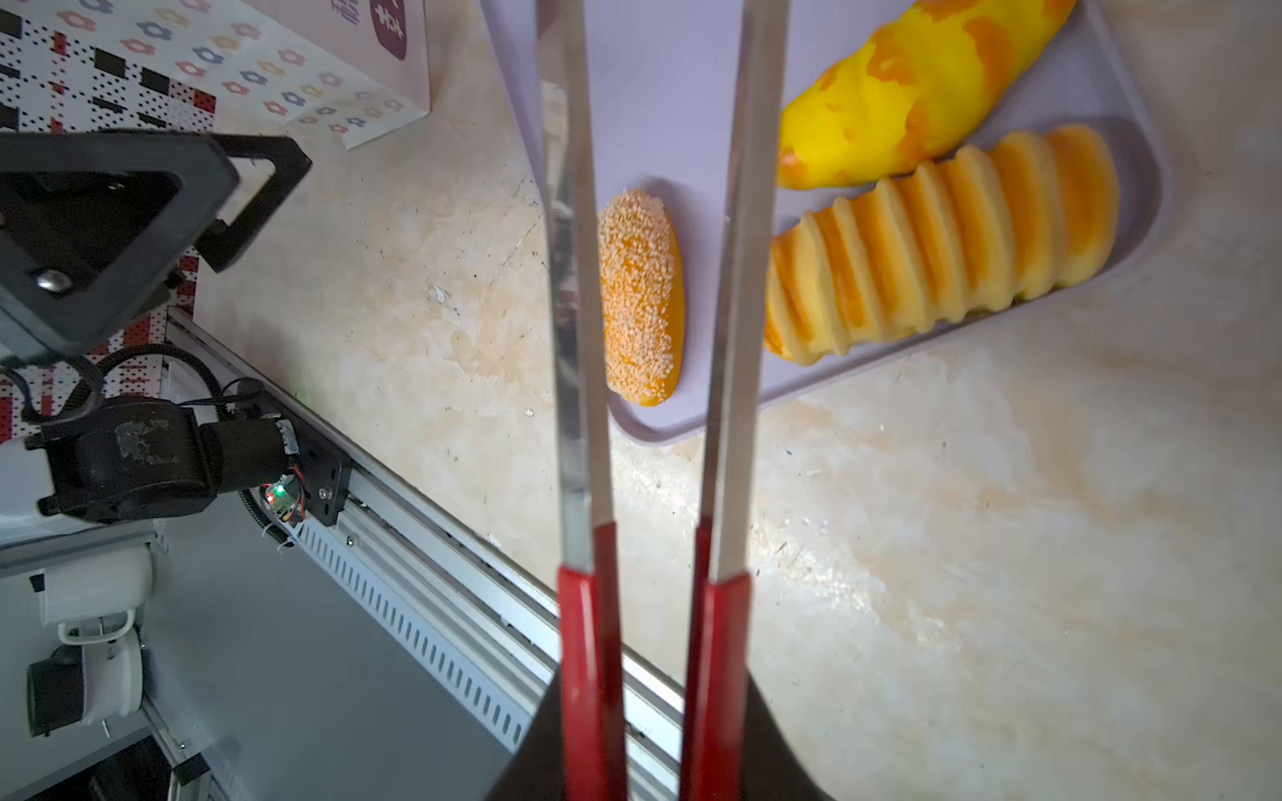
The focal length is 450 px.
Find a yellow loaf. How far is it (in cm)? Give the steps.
Pixel: (995, 226)
Endpoints: (916, 171), (959, 320)
Size in the image = √((959 - 916)² + (320 - 171)²) = 155 px
Actual size ≈ 6.1 cm
Distance from the camera = focal length · actual size / size in the image = 450 · 6.1 / 155 = 17.7 cm
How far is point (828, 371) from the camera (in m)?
0.238
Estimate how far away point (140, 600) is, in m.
0.630
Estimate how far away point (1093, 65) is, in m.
0.187
